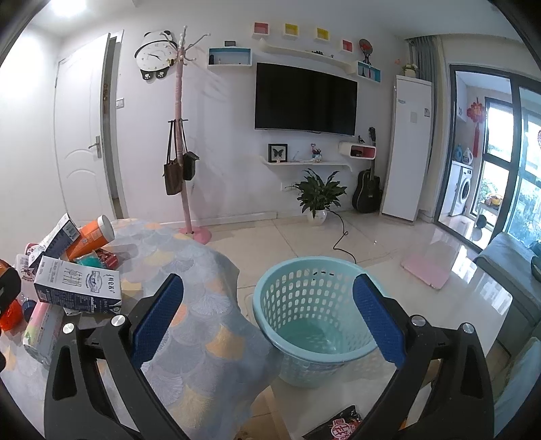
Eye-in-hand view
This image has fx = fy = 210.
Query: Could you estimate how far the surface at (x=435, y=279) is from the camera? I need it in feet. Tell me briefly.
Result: Depth: 2.3 feet.
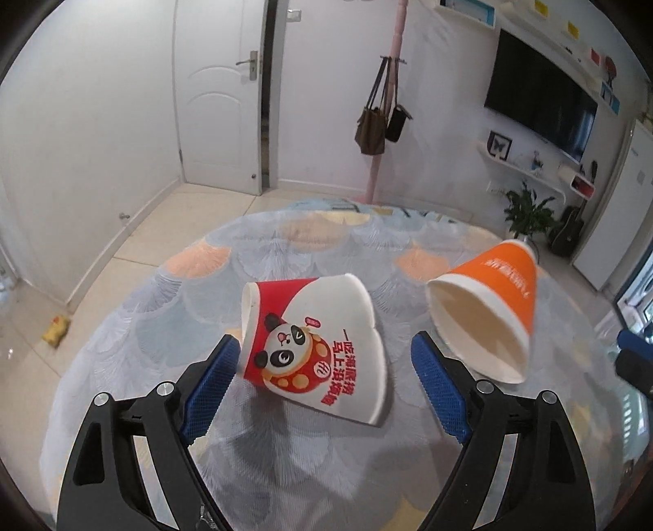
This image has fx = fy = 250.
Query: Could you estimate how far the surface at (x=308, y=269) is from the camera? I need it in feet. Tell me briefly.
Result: Depth: 0.6 feet.
